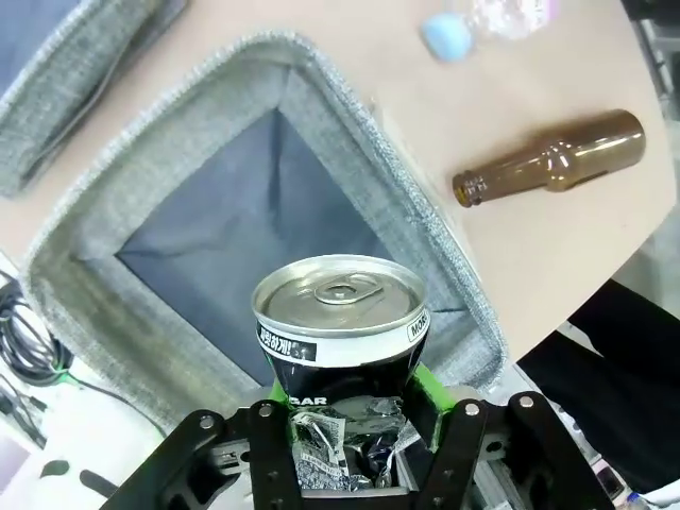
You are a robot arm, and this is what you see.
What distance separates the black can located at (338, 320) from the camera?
The black can located at (338, 320) sits about 4.7 inches away.

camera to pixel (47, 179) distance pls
I'd estimate 8.9 inches.

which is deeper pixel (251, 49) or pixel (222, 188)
Pixel (222, 188) is the farther one.

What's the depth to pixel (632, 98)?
Estimated at 11.3 inches.

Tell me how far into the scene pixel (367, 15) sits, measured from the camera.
Around 9.0 inches.

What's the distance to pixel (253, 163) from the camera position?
About 9.9 inches.

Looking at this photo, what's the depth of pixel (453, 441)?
Roughly 3.5 inches.

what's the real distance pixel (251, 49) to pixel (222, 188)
About 4.5 inches, straight-line.

